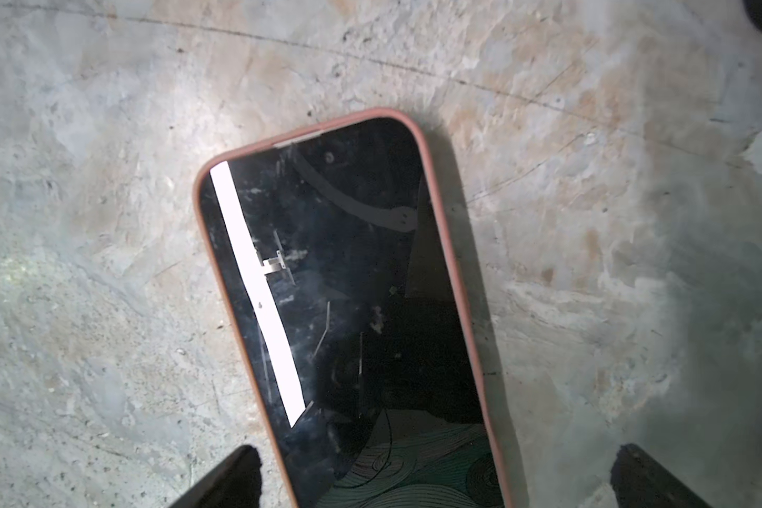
the pink-edged phone at pixel (350, 346) z-depth (cm) ... 11.7
Cam view up-or-down from the gripper axis for the pink-edged phone at pixel (350, 346) ... up
the pink-edged phone at pixel (350, 346) lateral displacement from the jaws (cm; count right as positive) ... -2.6
